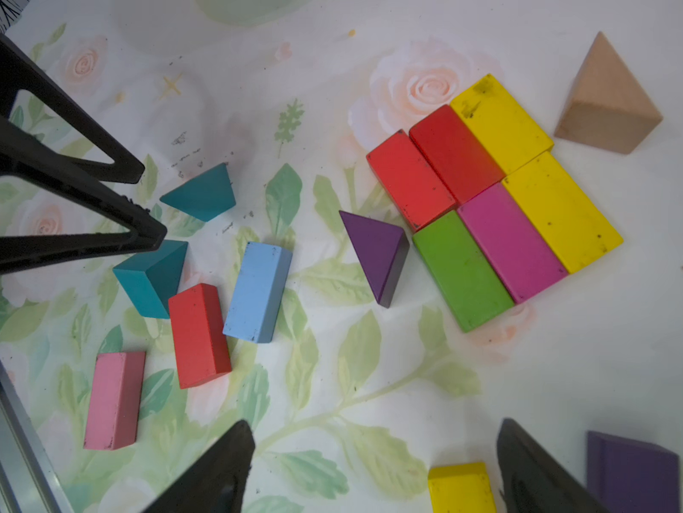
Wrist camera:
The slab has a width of 2.9 cm.
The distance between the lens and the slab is 16.3 cm.
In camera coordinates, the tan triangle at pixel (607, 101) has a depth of 14.5 cm.
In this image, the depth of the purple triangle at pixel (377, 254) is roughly 15.8 cm.
